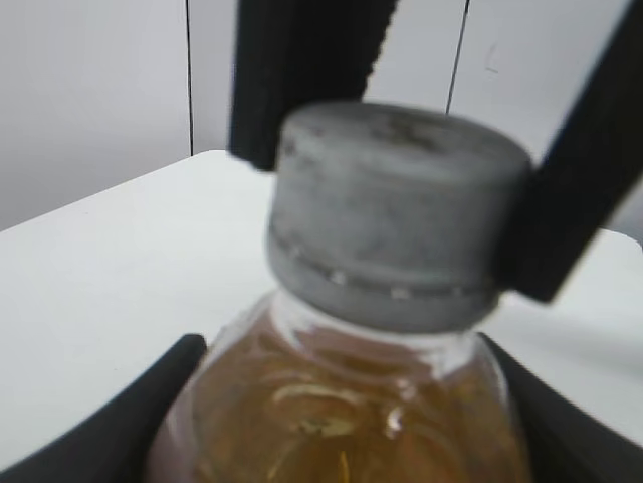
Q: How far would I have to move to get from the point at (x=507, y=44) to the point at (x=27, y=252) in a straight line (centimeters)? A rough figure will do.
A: approximately 51 cm
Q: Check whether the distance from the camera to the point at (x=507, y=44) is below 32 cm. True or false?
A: false
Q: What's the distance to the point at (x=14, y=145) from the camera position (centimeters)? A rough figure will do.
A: approximately 54 cm
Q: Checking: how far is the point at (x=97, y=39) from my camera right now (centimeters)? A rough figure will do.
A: approximately 59 cm
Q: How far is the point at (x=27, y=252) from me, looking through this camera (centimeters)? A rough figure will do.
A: approximately 40 cm
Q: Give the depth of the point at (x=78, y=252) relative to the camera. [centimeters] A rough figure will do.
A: approximately 41 cm
